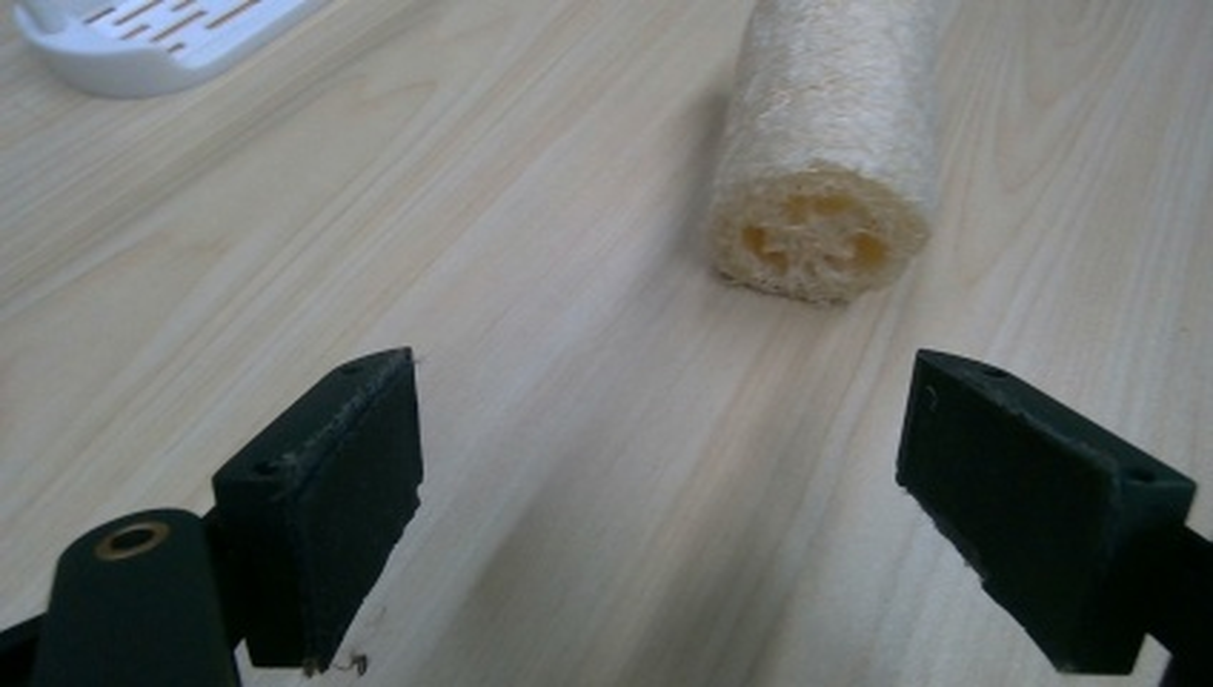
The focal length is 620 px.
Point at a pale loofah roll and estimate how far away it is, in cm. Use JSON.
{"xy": [822, 193], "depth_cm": 12.2}
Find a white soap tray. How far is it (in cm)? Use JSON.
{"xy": [135, 50], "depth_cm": 18.1}
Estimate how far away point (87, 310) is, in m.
0.152
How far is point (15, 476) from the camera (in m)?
0.131
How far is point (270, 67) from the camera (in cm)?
20.0
